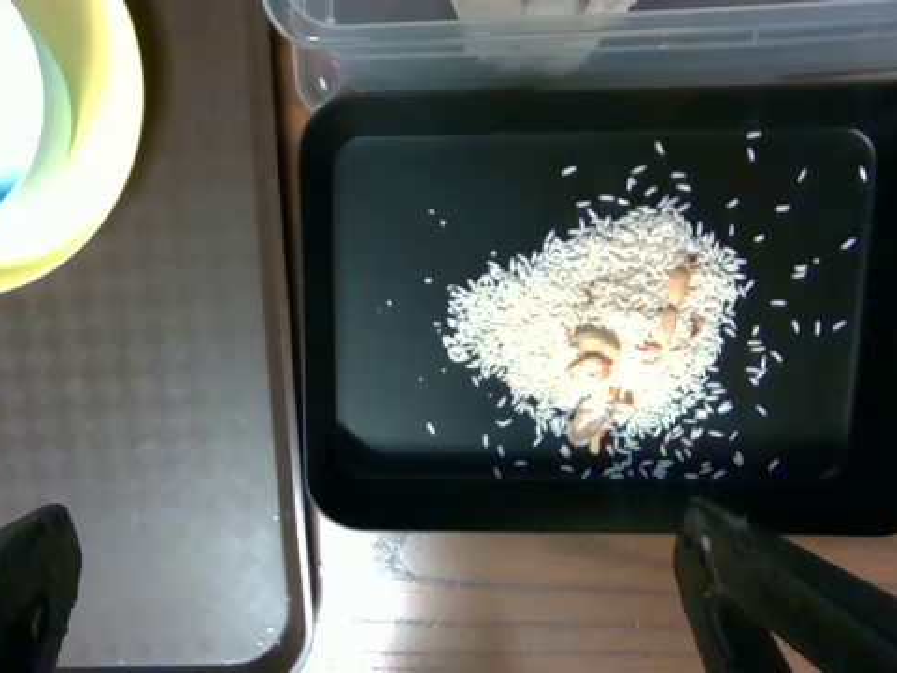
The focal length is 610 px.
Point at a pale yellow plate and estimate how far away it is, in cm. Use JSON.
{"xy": [85, 27], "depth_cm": 27.7}
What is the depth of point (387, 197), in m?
0.29
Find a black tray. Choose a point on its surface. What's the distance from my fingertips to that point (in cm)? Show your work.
Where the fingertips would meet: at (363, 556), depth ≈ 9.5 cm
Black tray: at (458, 156), depth ≈ 28.5 cm
Ahead = object depth - fingertip depth = 28.5 - 9.5 = 19.0 cm
Right of the fingertips ≈ 4.4 cm
Down from the fingertips ≈ -11.8 cm
Total distance = √(ahead² + right² + down²) = √(19.0² + 4.4² + (-11.8)²) = 22.8 cm
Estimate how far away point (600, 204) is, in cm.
28.4
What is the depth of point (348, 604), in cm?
32.2
